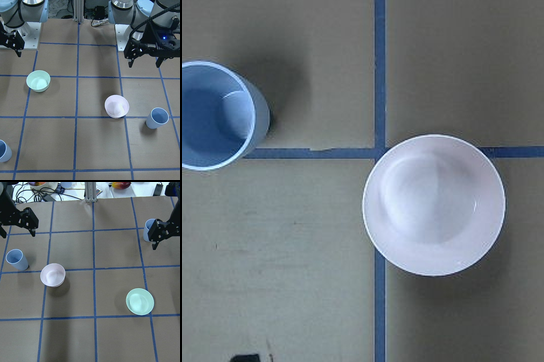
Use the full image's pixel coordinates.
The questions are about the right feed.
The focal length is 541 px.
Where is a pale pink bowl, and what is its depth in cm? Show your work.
Location: (434, 202)
Endpoints: (362, 205), (506, 205)
Apparent span = 506 - 362 = 144 px
True span ≈ 12.0 cm
Depth = focal length × true span / apparent span = 541 × 12.0 / 144 = 45.1 cm
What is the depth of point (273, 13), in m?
0.48
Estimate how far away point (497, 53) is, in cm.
48.2
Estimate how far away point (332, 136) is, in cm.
49.0
